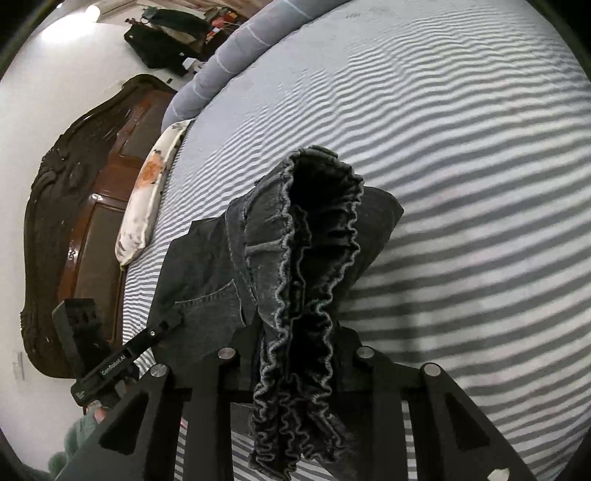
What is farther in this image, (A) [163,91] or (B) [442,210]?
(A) [163,91]

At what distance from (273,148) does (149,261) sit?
57.6 centimetres

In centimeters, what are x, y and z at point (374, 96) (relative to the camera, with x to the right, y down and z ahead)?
(9.4, -18.2, 21.1)

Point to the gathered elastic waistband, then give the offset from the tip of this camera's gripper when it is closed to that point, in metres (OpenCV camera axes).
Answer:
(306, 296), offset (0.004, -0.019, -0.041)

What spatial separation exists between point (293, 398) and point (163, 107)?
1.896m

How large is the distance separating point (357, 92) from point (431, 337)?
0.282 meters

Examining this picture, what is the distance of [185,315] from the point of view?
222mm

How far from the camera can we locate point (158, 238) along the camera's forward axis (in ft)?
2.007

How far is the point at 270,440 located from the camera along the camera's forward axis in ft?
0.203

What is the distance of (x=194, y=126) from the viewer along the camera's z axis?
2.680ft

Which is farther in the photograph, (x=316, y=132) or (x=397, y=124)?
(x=316, y=132)

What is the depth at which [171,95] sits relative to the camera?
4.289 feet

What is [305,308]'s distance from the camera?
86mm

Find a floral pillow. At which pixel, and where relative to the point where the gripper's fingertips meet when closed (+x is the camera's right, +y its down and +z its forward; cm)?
[147, 196], offset (-54.7, -24.0, 57.1)

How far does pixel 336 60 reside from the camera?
11.28 inches

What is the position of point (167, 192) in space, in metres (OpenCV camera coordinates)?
(-0.459, -0.213, 0.712)

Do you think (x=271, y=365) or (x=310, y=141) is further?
(x=310, y=141)

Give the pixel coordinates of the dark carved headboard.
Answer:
(66, 222)

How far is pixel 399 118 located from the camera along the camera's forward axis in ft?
0.600

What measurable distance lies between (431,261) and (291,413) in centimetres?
13.3
